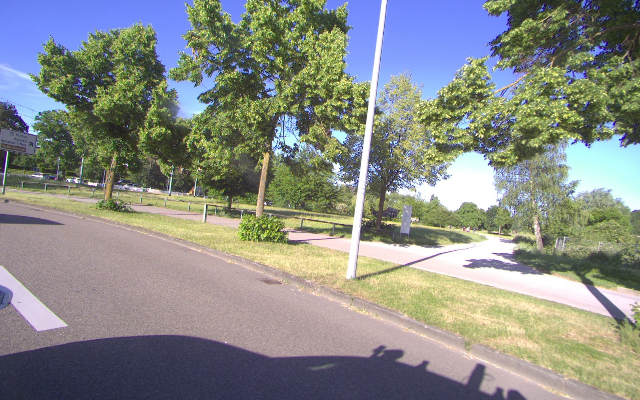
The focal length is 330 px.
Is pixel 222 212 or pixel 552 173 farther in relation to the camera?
pixel 552 173

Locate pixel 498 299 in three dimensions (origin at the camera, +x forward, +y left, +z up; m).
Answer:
(7.38, -3.97, -1.96)

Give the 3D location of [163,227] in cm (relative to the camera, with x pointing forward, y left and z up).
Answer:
(1232, 593, -68)

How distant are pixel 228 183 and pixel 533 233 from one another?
1169 inches

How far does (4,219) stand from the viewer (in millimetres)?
9924

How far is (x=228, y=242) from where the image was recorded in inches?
418

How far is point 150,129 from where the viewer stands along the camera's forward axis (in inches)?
623

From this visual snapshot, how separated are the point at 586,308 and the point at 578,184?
27401 mm

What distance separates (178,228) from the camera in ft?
43.0

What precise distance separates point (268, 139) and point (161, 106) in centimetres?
998

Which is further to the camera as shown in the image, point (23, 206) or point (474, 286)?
point (23, 206)

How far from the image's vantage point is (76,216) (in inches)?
527

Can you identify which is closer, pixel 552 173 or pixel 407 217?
pixel 407 217

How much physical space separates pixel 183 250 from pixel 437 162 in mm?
6709

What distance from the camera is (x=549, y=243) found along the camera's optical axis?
34.5 m

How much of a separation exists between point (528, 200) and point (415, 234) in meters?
14.1

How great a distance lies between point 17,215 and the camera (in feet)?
37.2

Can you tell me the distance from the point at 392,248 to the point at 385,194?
15.1 feet

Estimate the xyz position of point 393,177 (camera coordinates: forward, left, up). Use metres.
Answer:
(18.31, -4.01, 1.67)

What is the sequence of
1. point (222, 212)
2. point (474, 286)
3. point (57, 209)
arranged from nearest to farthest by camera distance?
point (474, 286) → point (57, 209) → point (222, 212)

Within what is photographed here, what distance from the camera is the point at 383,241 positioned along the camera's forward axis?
1697 centimetres

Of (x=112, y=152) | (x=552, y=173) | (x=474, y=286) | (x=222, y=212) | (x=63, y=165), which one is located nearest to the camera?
(x=474, y=286)

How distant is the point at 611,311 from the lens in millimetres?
7344
